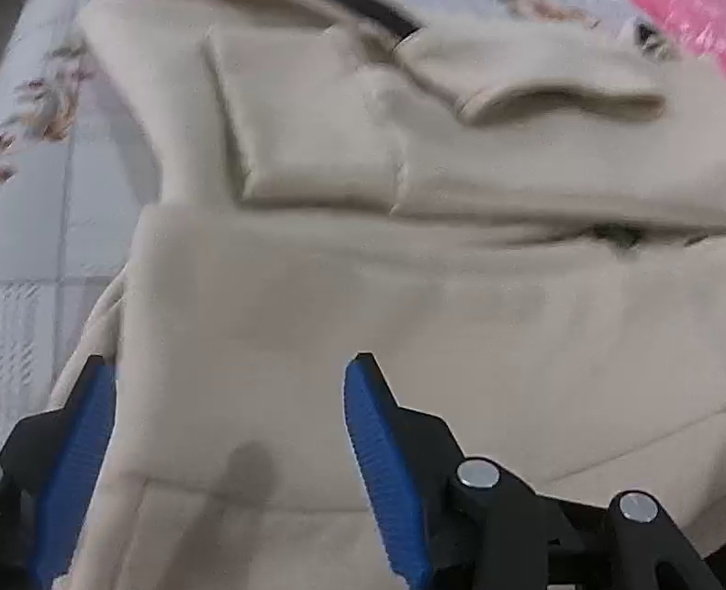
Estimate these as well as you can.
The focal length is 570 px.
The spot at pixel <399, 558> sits 81 millimetres from the camera.
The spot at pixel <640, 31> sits 397 millimetres from the camera.
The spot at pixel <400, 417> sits 101 millimetres from the camera.
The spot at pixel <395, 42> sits 287 millimetres from the camera.
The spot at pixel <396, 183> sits 228 millimetres from the camera.
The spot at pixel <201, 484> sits 138 millimetres from the camera.
